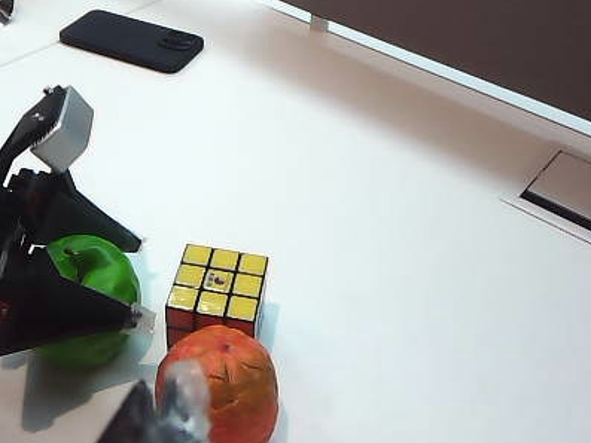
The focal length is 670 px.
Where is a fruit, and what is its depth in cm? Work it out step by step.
Pixel: (235, 361)
Edges: (179, 340), (269, 436)
Span in pixels = √((269 − 179)² + (436 − 340)²) = 132 px
Real span ≈ 7.2 cm
Distance = focal length × real span ÷ span in pixels = 670 × 7.2 ÷ 132 = 36.5 cm
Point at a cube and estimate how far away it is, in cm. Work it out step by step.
Pixel: (219, 281)
Edges: (170, 294), (260, 305)
Span in pixels = √((260 − 170)² + (305 − 294)²) = 91 px
Real span ≈ 5.7 cm
Distance = focal length × real span ÷ span in pixels = 670 × 5.7 ÷ 91 = 42.0 cm
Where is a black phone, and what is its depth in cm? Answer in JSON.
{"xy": [127, 39], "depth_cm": 79.5}
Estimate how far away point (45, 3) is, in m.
0.892
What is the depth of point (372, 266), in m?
0.528
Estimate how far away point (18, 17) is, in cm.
85.9
